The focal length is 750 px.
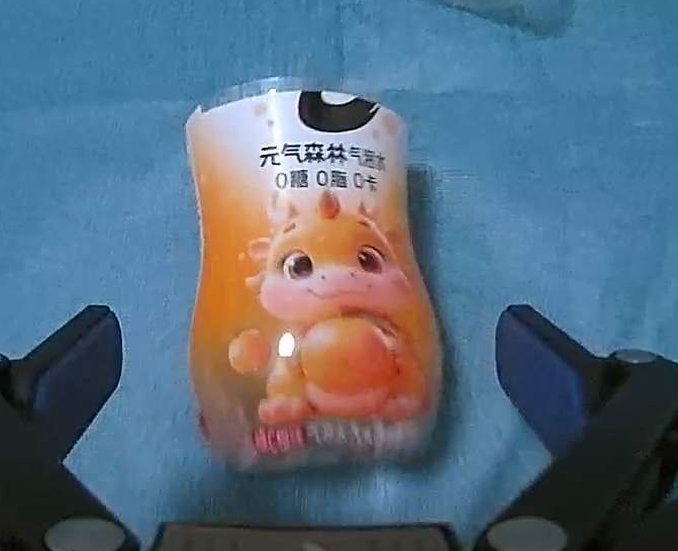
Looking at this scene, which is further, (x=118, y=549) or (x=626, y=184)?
(x=626, y=184)

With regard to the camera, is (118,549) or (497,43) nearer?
(118,549)

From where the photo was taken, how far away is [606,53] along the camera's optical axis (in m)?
0.22

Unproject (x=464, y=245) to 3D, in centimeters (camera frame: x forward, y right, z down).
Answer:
(21.6, 3.6, -0.8)

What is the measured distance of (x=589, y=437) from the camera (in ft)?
0.26

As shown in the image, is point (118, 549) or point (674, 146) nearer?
point (118, 549)

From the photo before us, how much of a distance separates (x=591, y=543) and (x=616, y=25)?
0.21 m

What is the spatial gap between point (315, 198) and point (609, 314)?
0.309 ft

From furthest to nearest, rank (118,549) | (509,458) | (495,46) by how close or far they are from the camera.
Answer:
(495,46) → (509,458) → (118,549)

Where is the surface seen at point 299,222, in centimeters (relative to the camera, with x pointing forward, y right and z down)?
(16.6, -0.9, -1.2)

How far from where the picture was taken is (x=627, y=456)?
7.4 centimetres

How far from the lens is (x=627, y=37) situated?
0.22 meters

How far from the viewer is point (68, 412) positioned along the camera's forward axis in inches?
4.31

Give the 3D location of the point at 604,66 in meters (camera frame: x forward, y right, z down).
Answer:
(0.223, 0.085, -0.064)

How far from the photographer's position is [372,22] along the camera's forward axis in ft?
0.78

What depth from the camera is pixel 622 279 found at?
0.678ft

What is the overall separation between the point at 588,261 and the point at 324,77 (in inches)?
3.97

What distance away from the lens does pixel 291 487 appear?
20.5cm

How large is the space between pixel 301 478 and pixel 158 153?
0.366ft

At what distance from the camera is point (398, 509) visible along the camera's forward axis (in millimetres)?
200

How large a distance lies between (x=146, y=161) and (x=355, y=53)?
7.7 cm

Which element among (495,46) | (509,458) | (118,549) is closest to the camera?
(118,549)

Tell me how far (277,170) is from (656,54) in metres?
0.14
